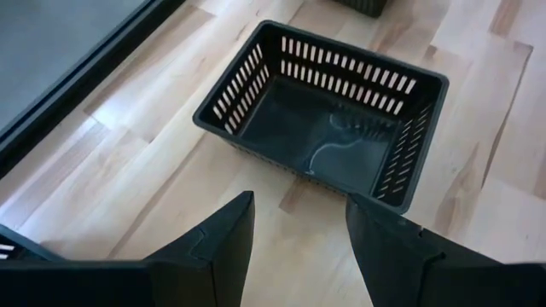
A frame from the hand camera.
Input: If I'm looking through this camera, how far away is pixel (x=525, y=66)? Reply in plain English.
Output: I'd estimate 26.1 centimeters.
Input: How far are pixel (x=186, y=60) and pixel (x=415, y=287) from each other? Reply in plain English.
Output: It's about 29.5 centimeters.
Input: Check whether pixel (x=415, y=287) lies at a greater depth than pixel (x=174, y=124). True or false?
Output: False.
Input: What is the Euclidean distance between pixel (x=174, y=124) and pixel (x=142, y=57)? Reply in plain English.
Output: Best guess: 10.0 centimeters.
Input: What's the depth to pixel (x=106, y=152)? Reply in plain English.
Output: Looks like 25.4 centimeters.
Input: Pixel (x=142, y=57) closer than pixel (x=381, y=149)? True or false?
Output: False.
